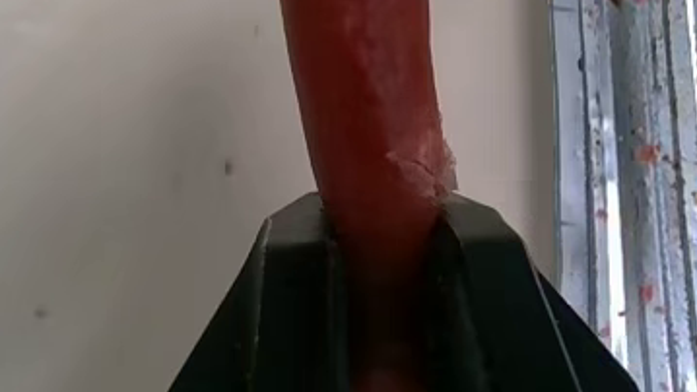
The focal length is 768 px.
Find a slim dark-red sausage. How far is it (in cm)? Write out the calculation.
Location: (355, 15)
Edges: (314, 174), (446, 162)
Apparent span = sqrt((446 - 314)^2 + (174 - 162)^2) = 133 px
Physical span: about 1.4 cm
Depth = focal length * physical span / apparent span = 768 * 1.4 / 133 = 8.1 cm
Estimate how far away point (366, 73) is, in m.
0.077
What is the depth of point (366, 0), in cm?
7.6
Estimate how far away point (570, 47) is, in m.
0.176
